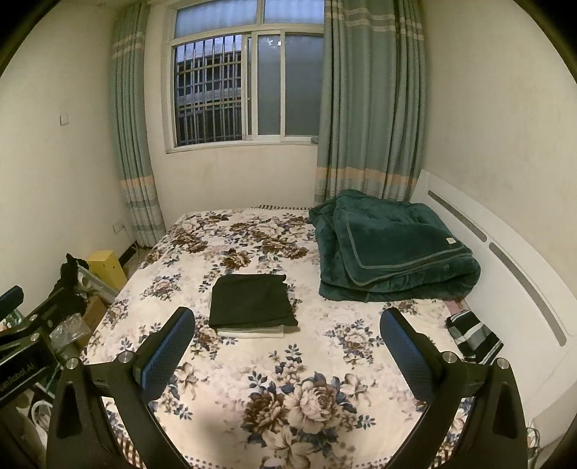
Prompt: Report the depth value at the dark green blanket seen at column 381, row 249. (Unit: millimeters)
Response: approximately 928 mm

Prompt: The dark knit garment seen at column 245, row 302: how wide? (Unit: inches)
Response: approximately 14 in

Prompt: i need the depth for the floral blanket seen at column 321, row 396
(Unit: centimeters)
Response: approximately 61 cm

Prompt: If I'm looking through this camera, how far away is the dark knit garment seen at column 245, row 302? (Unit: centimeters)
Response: approximately 92 cm

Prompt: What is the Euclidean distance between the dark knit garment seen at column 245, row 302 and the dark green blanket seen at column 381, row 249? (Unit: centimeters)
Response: approximately 64 cm

